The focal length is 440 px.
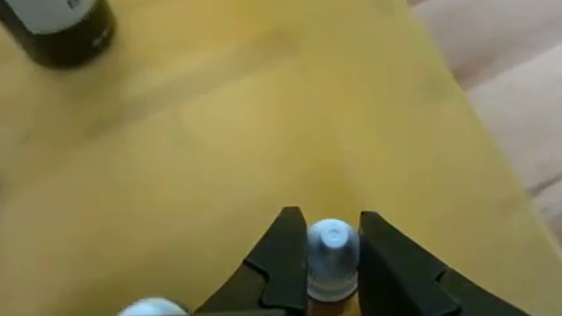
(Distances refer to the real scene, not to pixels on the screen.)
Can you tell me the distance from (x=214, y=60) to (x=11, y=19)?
0.06m

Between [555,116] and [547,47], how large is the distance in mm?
32

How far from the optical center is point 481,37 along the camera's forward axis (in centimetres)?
17.6

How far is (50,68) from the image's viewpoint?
161 millimetres

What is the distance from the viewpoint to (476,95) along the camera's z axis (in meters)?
0.17

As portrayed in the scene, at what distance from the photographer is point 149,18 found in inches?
6.73

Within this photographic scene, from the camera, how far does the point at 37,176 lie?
146 mm

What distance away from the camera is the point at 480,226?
0.14m

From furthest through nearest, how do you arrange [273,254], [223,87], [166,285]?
[223,87]
[166,285]
[273,254]

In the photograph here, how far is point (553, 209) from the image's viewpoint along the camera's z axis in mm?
149

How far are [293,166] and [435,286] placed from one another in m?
0.09

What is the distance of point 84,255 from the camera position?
13.7 centimetres

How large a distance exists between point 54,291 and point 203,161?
0.06 meters

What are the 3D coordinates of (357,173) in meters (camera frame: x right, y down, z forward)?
(0.027, 0.005, 0.151)

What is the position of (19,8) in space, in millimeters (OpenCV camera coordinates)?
(-76, -44, 131)

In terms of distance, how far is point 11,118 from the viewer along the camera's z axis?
15.3cm

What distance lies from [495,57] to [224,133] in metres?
0.11

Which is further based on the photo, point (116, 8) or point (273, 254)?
point (116, 8)

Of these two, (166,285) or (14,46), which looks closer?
(166,285)

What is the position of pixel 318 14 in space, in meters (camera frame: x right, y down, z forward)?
(0.015, -0.058, 0.175)

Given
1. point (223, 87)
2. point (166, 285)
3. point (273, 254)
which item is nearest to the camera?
point (273, 254)

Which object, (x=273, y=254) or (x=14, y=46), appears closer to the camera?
(x=273, y=254)

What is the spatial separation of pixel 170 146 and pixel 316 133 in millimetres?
51
